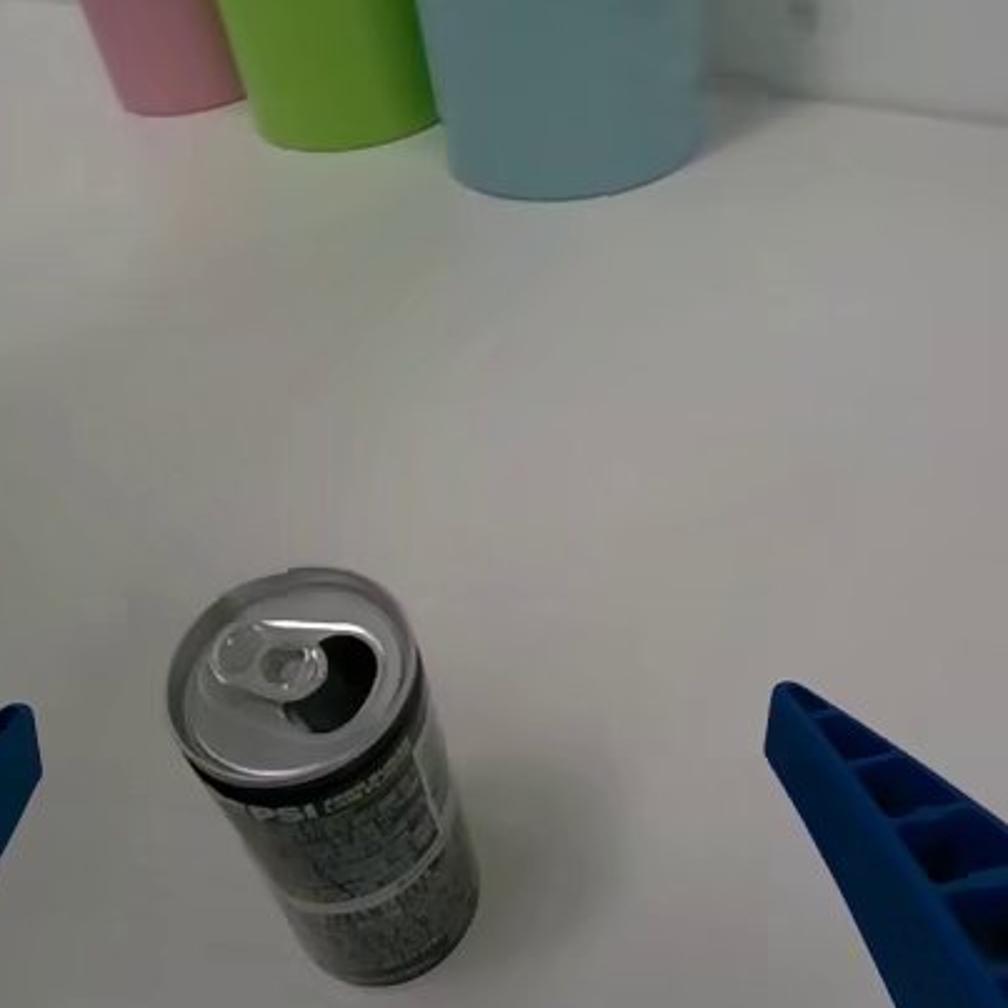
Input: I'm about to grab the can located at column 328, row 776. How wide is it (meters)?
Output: Probably around 0.048 meters.
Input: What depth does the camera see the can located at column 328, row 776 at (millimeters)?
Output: 181 millimeters or so.
